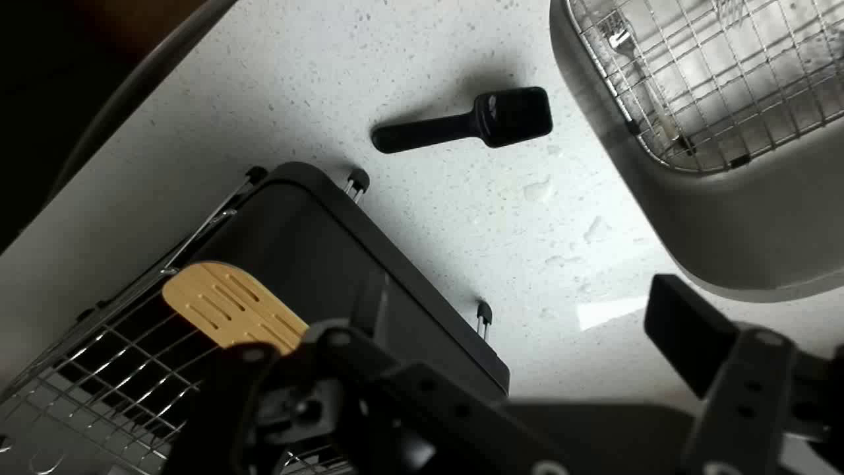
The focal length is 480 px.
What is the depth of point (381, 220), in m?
0.465
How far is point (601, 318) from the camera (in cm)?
49.7
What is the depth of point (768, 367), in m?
0.099
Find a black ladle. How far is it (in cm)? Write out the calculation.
Position in the image: (508, 119)
Endpoints: (372, 140), (549, 110)
Apparent size = √((549 − 372)² + (140 − 110)²) = 180 px
True size ≈ 14.8 cm
Distance from the camera = focal length × true size ÷ apparent size = 480 × 14.8 ÷ 180 = 39.5 cm
